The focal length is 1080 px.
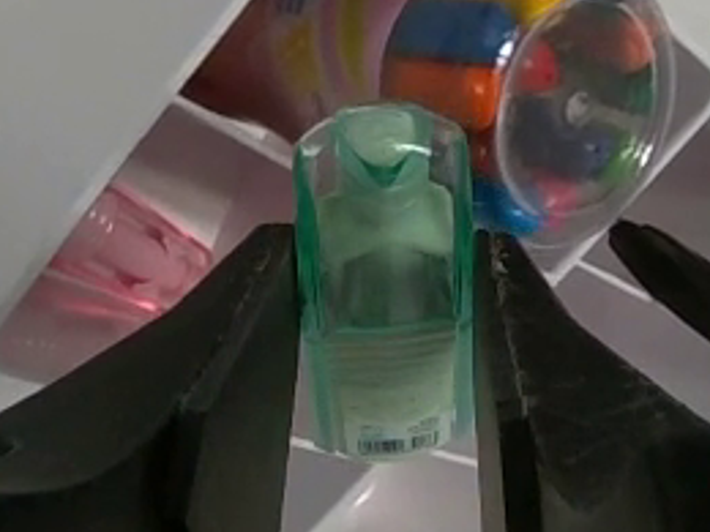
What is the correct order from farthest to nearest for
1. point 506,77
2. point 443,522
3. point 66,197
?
point 443,522 > point 66,197 > point 506,77

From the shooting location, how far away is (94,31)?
177 mm

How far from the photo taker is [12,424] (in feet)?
0.277

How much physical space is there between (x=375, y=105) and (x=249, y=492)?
5.3cm

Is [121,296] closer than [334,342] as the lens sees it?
No

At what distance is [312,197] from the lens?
0.138 m

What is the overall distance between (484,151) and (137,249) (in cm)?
15.1

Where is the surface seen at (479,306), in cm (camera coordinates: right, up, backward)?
(1.5, -0.5, -12.9)

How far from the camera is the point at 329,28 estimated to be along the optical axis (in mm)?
157

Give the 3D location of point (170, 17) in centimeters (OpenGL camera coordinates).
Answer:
(-2.7, 3.7, -15.8)

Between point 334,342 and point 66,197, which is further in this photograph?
point 66,197

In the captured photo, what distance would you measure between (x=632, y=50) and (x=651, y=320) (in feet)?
0.495

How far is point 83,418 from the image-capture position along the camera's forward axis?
0.279 ft

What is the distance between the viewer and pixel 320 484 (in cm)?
24.0

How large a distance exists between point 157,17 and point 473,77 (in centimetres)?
5.3

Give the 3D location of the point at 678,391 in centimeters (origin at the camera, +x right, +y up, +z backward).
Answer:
(8.9, -3.4, -29.3)

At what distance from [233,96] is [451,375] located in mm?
65

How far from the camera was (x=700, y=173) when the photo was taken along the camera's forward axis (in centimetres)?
29.1

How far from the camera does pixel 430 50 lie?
5.60 inches

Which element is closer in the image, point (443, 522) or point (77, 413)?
point (77, 413)

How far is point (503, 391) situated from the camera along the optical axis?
0.093m

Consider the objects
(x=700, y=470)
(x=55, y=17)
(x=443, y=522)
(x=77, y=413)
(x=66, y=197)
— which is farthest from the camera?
(x=443, y=522)
